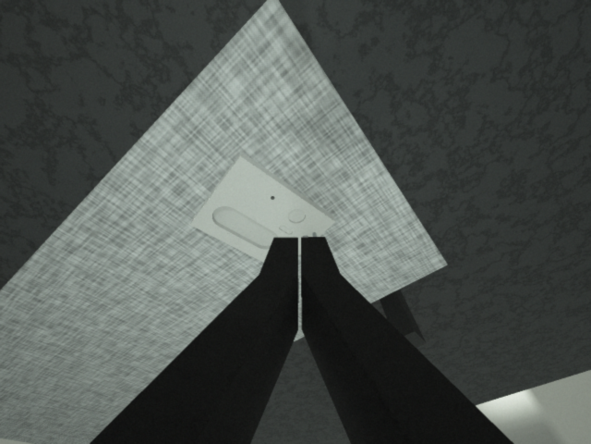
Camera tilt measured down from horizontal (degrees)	53
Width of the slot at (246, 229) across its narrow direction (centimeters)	5.1
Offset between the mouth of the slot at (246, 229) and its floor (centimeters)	1.0
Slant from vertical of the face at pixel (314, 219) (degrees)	90
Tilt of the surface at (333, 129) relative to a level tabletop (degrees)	0
